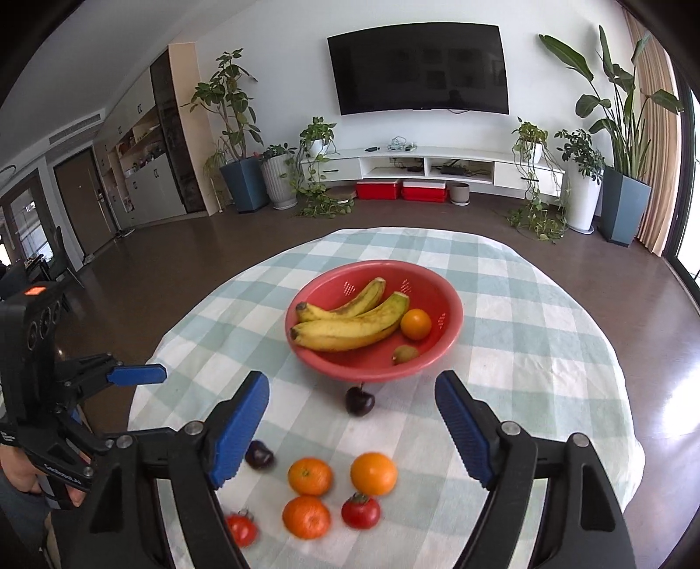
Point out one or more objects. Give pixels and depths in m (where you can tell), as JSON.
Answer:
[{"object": "dark cherry", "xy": [360, 401], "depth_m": 0.242}, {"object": "kiwi", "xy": [405, 353]}, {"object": "red bowl", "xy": [455, 315], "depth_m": 0.265}]

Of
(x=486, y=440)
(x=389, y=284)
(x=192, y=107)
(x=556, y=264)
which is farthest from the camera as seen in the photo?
(x=192, y=107)

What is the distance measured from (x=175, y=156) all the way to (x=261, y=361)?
3.399 m

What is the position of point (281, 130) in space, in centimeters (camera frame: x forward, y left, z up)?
(208.0, 66.0, 162.8)

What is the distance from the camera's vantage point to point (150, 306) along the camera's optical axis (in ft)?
4.860

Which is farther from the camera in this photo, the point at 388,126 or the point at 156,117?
the point at 156,117

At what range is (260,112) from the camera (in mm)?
2002

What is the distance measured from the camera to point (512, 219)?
1557 millimetres

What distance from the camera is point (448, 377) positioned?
0.104 m

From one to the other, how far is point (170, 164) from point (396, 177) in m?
2.777

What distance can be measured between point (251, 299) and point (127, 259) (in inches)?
128.57

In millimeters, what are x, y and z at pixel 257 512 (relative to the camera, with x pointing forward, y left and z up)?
(179, 85, -190)

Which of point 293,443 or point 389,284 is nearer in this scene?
point 293,443

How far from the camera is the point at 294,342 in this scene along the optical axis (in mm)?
263

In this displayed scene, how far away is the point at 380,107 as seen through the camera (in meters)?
1.704

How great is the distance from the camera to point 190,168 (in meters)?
2.404

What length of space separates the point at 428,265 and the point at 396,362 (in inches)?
8.86

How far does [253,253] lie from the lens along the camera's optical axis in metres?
1.732
